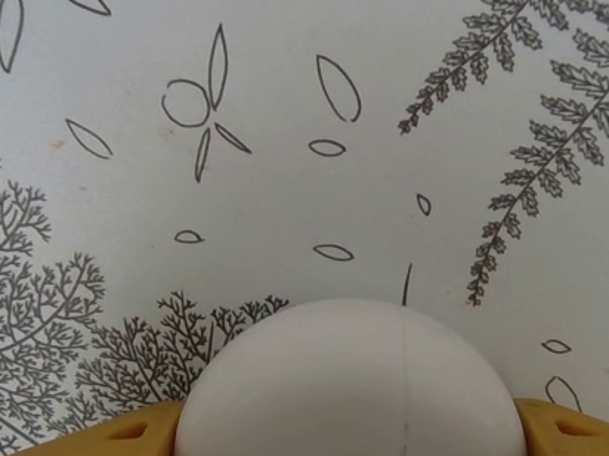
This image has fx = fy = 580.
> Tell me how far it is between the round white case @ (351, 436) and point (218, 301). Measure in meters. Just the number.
0.030
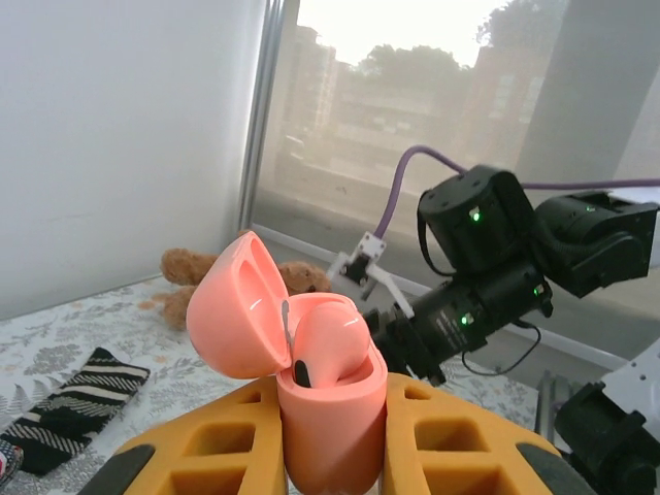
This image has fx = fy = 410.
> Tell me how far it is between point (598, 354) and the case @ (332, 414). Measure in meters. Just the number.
0.853
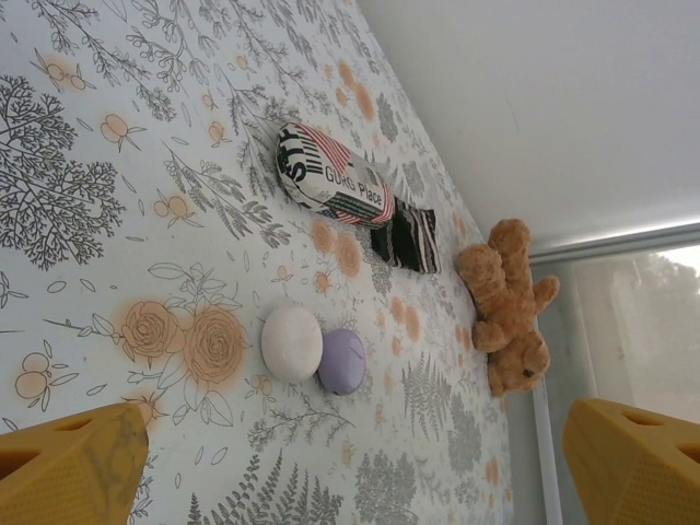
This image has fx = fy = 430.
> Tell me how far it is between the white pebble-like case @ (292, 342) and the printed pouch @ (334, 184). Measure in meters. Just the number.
0.120
